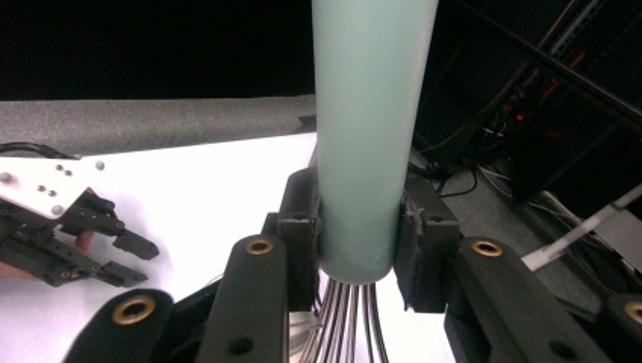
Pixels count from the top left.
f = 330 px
Question: What's the camera's distance to the spot at x=211, y=197? Reply in plain English.
Answer: The depth is 44.9 cm.

Question: I'd like the distance from the camera to the spot at x=28, y=312. Reply in plain English.
Answer: Roughly 30.1 cm from the viewpoint.

Question: Pick the nearer of the whisk handle at x=371, y=114 and the spot at x=553, y=174. Reply in plain English.
Answer: The whisk handle at x=371, y=114 is closest.

Question: Depth estimate for the spot at x=588, y=280, please. Reply in plain English.
Answer: Close to 154.5 cm.

Question: Is the spot at x=507, y=43 farther from the camera than the spot at x=427, y=289? (Y/N)
Answer: Y

Question: How far into the scene is the spot at x=38, y=185, counting from the camera? Reply in plain English.
Answer: Close to 23.4 cm.

Question: Distance from the whisk handle at x=371, y=114 to the spot at x=427, y=289? Reply in plain English.
Answer: Just about 4.4 cm.

